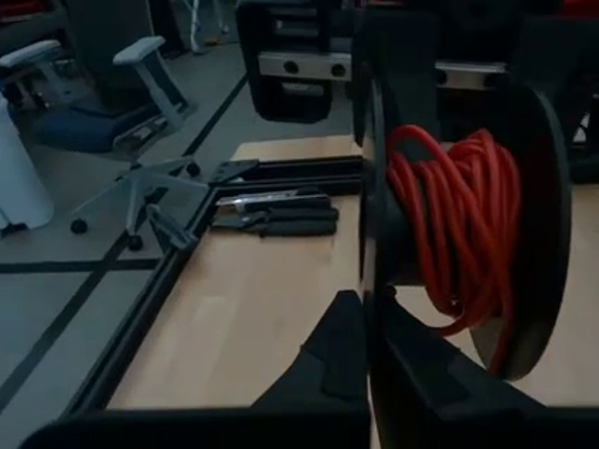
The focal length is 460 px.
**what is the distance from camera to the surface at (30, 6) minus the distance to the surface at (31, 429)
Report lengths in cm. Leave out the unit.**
204

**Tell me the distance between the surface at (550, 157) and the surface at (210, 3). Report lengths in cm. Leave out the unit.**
538

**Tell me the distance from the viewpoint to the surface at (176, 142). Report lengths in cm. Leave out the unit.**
287

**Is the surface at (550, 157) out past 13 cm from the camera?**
No

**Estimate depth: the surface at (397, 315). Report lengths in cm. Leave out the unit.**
9

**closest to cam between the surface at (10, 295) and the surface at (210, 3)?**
surface at (10, 295)

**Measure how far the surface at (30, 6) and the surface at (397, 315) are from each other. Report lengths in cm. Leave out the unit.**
411

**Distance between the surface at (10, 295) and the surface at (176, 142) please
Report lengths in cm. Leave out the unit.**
132

